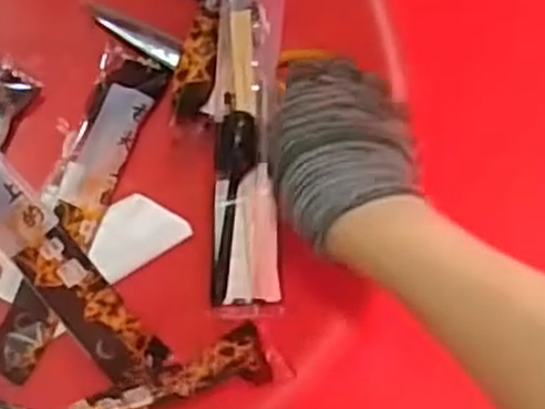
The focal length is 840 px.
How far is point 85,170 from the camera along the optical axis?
0.539 m

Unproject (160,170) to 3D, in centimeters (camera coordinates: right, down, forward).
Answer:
(-7.5, -2.2, 55.7)

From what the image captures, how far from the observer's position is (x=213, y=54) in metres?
0.556

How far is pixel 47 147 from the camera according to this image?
542 mm

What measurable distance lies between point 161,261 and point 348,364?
133 mm

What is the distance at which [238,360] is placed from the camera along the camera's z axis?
53.3cm

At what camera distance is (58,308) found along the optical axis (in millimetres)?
529

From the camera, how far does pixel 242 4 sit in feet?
1.824

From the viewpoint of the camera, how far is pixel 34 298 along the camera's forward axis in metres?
0.527

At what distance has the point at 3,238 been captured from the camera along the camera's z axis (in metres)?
0.505

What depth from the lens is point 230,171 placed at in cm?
56.6

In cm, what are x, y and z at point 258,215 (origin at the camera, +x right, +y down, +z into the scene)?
(-1.2, 0.7, 57.4)

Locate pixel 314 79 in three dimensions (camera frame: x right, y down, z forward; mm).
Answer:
(21, -73, 511)
